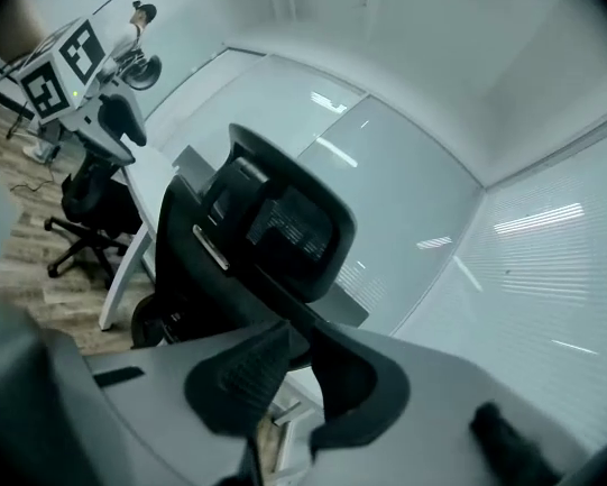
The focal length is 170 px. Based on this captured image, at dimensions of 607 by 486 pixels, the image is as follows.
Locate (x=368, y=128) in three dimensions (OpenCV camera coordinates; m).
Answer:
(0.508, -0.882, 1.114)

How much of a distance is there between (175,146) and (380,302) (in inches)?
85.50

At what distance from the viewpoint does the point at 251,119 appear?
119.5 centimetres

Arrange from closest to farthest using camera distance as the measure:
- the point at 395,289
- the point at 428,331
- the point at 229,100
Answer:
the point at 428,331
the point at 395,289
the point at 229,100

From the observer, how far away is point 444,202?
102.2 centimetres

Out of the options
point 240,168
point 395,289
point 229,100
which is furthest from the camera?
point 229,100

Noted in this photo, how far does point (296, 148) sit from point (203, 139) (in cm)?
86.9

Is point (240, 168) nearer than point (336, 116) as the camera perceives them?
Yes

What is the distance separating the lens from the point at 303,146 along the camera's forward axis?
113.2 cm

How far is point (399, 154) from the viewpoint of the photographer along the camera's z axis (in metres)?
1.08

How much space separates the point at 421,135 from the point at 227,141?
1.60 metres

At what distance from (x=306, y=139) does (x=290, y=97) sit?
1.723 ft

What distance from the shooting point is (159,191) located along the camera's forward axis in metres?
0.67

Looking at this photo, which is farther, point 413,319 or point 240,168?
point 413,319

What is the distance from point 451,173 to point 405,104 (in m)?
0.73

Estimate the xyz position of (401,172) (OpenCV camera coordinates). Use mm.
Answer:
(703, -503, 1068)

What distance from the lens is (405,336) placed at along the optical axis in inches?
33.37

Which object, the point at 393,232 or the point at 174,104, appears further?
the point at 174,104

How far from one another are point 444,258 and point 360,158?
92.0 cm

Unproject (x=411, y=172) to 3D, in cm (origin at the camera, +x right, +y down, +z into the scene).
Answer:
(78.8, -51.1, 106.3)

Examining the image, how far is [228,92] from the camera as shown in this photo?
1.27 m

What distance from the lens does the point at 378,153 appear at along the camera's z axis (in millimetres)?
1092

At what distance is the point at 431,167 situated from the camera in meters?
1.05
